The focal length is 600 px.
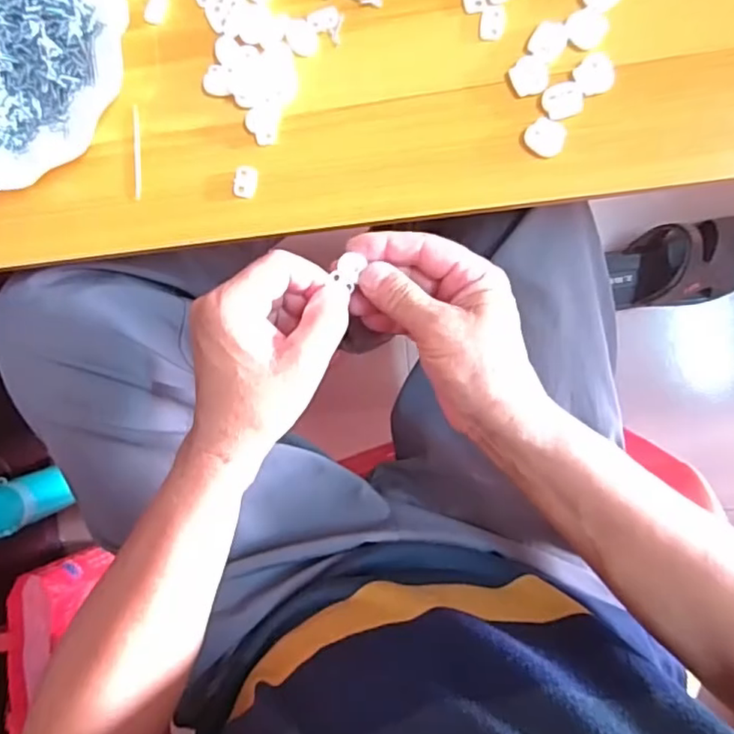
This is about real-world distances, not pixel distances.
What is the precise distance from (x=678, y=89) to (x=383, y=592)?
0.35 meters

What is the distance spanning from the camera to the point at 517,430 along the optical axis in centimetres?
32.3

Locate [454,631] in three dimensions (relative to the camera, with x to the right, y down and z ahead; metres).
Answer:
(0.048, 0.150, 0.339)

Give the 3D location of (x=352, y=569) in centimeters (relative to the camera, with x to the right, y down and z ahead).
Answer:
(-1.2, 14.8, 43.4)

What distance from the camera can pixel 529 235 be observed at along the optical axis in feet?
1.44

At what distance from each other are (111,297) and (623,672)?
42.6 cm

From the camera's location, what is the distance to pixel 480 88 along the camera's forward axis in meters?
0.37

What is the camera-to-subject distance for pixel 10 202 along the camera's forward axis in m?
0.40

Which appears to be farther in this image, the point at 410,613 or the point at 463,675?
the point at 410,613

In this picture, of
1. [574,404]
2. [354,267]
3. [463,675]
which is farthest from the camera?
[574,404]

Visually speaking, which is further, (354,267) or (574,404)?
(574,404)

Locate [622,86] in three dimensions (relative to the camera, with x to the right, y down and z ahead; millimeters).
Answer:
(149, -165, 360)

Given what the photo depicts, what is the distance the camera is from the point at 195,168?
39.2 cm

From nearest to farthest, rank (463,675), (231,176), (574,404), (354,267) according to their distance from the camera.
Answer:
(463,675)
(354,267)
(231,176)
(574,404)

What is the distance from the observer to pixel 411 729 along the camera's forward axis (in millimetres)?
283

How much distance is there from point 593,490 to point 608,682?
9.4 centimetres

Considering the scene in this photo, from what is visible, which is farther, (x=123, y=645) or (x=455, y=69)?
(x=455, y=69)

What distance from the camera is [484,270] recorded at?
345 mm

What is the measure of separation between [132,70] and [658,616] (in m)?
0.46

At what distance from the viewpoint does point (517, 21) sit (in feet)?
1.20

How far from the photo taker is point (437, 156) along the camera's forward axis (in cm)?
37.7

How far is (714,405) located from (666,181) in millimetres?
782

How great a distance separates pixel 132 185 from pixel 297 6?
158 mm
